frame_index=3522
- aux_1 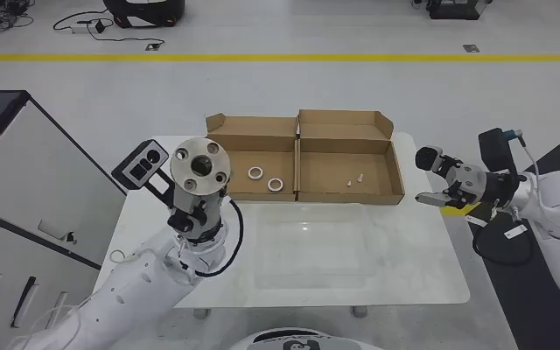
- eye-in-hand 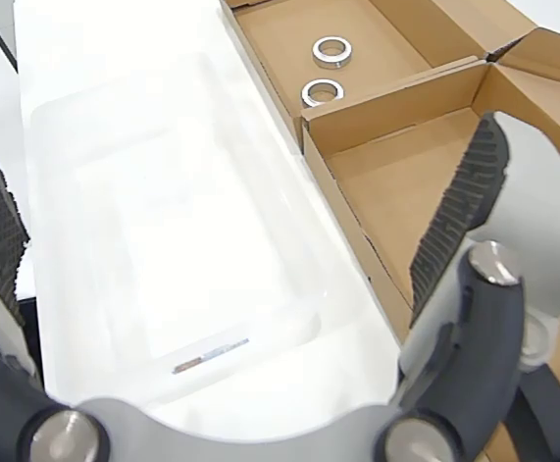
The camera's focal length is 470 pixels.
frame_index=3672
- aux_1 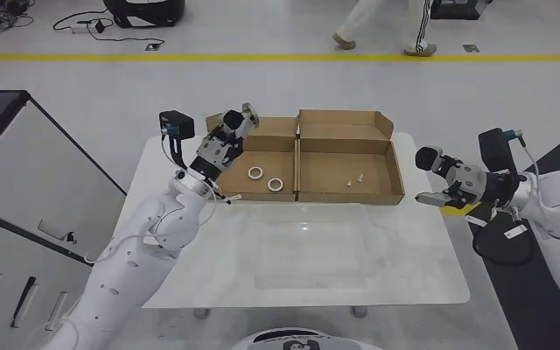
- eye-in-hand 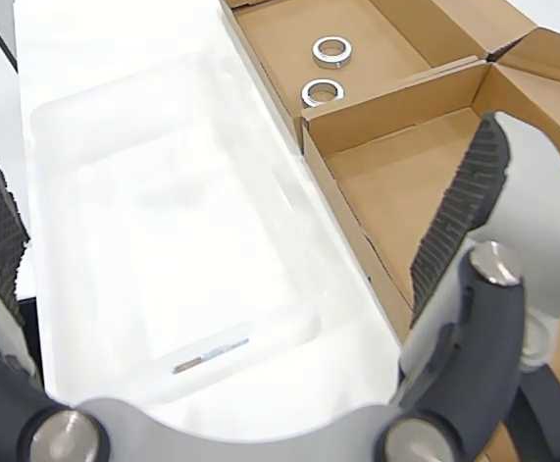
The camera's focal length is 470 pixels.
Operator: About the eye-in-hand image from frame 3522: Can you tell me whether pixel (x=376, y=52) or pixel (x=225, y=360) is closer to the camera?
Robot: pixel (x=225, y=360)
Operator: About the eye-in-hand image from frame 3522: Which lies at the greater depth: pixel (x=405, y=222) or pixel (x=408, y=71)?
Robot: pixel (x=408, y=71)
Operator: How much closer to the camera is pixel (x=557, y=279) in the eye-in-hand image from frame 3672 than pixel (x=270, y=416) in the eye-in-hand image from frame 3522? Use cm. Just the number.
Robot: 32.1
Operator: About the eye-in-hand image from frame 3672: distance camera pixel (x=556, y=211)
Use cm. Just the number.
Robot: 8.3
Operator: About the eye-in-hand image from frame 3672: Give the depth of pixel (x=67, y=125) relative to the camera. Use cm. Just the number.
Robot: 56.3
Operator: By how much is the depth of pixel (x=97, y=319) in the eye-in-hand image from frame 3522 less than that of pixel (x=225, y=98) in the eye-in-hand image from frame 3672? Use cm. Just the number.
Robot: 12.2
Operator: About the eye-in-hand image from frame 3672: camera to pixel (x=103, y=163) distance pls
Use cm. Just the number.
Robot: 53.5
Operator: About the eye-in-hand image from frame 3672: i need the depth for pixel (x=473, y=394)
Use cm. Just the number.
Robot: 7.1
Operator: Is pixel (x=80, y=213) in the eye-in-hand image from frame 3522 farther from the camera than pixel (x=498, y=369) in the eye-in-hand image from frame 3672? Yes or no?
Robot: Yes
